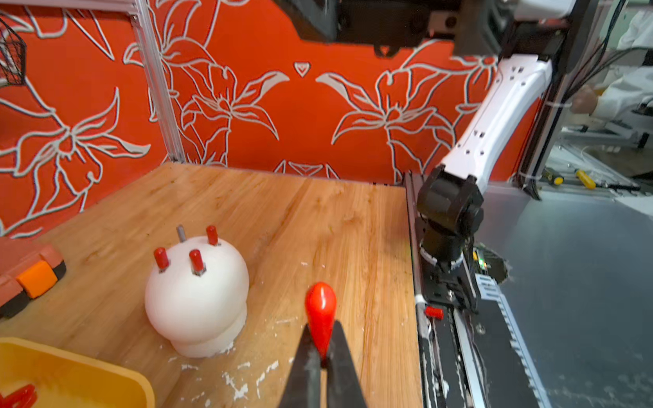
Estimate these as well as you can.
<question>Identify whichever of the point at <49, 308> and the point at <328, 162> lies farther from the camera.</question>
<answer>The point at <328, 162>.</answer>
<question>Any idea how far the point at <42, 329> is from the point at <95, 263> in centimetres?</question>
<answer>11.7cm.</answer>
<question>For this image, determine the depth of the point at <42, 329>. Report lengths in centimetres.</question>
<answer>36.2cm.</answer>
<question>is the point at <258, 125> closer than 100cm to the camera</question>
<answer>Yes.</answer>
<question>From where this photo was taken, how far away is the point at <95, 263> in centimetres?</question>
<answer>45.9cm.</answer>
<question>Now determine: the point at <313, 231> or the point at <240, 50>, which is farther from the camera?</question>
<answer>The point at <240, 50>.</answer>
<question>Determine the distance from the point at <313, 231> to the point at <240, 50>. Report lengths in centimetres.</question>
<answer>50.6cm.</answer>
